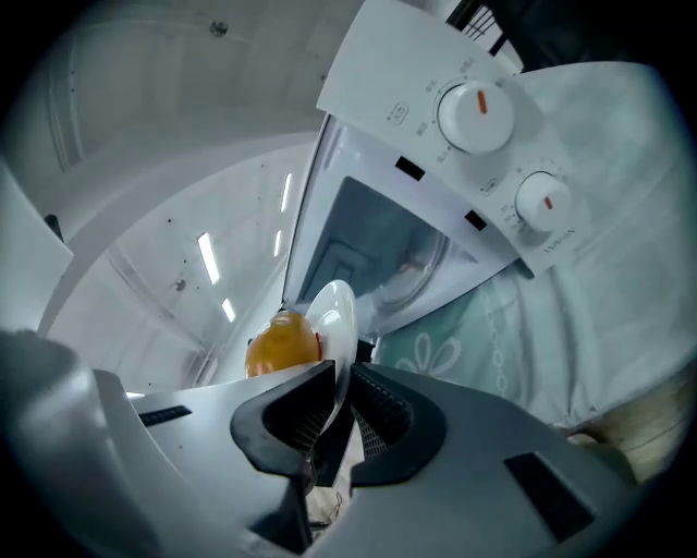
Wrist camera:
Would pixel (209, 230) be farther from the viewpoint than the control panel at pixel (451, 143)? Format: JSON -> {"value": true}
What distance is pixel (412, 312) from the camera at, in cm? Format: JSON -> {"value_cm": 27.5}
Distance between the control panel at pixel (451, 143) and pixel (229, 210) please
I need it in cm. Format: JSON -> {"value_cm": 421.8}
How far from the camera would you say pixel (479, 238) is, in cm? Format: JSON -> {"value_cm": 14.5}
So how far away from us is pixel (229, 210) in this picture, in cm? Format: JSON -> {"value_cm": 306.0}
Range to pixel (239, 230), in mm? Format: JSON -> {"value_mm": 3623}
